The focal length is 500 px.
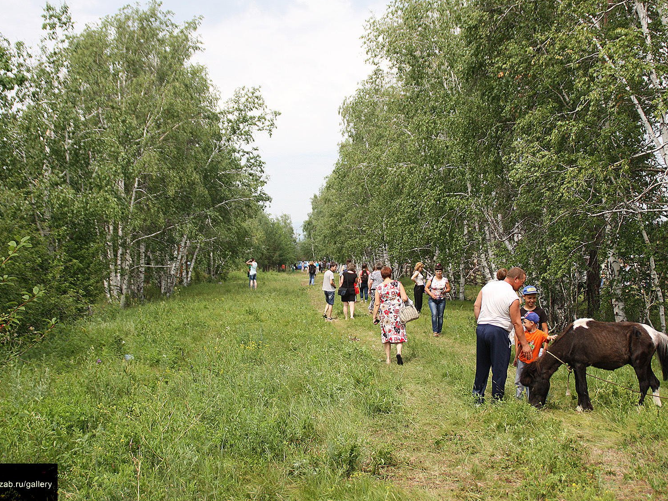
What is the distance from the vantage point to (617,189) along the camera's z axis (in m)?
8.92

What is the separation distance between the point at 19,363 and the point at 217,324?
5025 millimetres

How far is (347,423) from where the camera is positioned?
5.44m

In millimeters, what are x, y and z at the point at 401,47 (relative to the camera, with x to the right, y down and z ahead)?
(2149, -6430, 15540)

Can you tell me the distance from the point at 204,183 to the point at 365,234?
9.58 m

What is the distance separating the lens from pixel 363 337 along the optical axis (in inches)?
476

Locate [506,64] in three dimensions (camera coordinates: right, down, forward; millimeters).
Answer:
(3705, -3978, 10353)

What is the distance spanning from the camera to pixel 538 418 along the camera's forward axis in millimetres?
5343

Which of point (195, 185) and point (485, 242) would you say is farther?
point (195, 185)

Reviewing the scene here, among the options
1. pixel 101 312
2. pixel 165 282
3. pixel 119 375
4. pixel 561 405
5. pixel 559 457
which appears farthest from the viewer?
pixel 165 282

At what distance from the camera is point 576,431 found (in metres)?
5.15

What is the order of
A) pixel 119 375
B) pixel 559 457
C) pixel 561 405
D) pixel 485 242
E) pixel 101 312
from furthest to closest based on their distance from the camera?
pixel 101 312 → pixel 485 242 → pixel 119 375 → pixel 561 405 → pixel 559 457

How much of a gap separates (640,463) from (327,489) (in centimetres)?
276

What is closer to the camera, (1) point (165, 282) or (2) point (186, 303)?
(2) point (186, 303)

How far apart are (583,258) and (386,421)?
7.94 metres

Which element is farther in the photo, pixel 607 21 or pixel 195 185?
pixel 195 185

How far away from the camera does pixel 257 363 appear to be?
905cm

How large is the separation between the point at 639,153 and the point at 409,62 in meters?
8.93

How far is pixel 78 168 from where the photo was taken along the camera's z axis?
57.9ft

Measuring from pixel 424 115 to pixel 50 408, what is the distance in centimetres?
1268

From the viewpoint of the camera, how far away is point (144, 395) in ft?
23.3

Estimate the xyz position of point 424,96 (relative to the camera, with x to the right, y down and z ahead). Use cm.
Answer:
(295, -499, 1586)

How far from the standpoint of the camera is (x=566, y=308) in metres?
12.4
